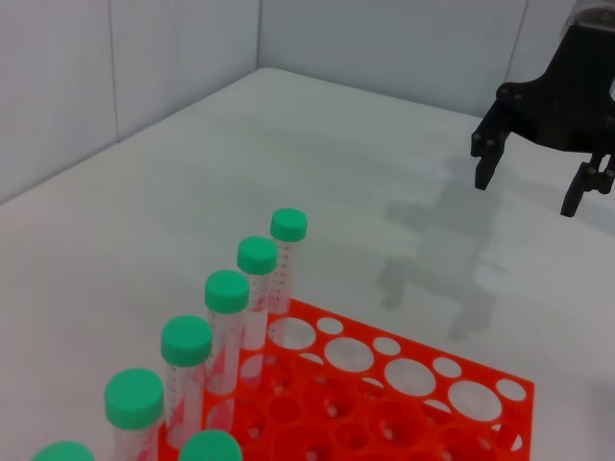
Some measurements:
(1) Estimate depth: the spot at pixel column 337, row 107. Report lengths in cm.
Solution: Close to 84.6 cm.
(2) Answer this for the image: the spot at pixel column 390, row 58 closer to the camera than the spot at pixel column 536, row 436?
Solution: No
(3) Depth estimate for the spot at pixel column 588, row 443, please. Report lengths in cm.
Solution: Roughly 37.8 cm.
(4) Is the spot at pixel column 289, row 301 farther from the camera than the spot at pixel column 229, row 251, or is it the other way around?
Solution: The spot at pixel column 229, row 251 lies farther out.
